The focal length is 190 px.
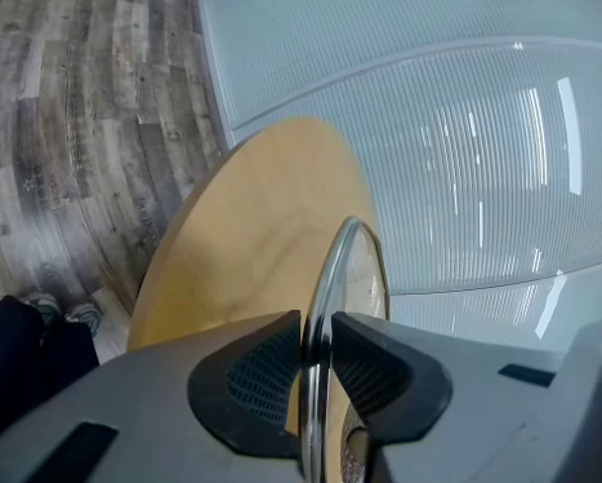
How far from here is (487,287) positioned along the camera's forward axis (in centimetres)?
69.6

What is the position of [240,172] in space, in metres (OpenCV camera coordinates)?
(-0.047, -0.052, 0.140)

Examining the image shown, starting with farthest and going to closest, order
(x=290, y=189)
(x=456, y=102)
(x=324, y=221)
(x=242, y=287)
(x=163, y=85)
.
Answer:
(x=163, y=85)
(x=456, y=102)
(x=324, y=221)
(x=290, y=189)
(x=242, y=287)

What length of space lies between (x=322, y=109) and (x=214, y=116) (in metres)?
0.60

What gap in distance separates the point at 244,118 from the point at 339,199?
2.819 ft

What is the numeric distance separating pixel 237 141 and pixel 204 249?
3.426 ft

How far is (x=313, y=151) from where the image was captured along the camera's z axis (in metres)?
0.26

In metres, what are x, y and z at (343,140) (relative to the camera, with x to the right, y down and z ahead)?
(0.105, -0.252, 0.435)

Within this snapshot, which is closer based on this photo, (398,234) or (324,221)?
(324,221)

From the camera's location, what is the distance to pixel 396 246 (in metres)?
0.84

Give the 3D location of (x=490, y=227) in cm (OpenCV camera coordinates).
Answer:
(80.2, -3.8, 61.5)

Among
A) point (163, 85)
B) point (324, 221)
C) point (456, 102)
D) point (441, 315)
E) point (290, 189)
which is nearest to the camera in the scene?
point (290, 189)

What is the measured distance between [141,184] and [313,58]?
2.890 feet

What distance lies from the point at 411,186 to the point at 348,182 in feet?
1.50

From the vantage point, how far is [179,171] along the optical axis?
2.422 feet

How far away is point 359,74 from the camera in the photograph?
0.61m

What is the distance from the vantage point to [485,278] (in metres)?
0.69

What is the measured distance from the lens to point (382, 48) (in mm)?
517

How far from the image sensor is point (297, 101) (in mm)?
753

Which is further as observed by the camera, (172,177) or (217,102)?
(217,102)

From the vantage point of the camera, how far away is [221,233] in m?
0.12

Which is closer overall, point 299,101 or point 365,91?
point 365,91

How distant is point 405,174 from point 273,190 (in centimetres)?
73.2
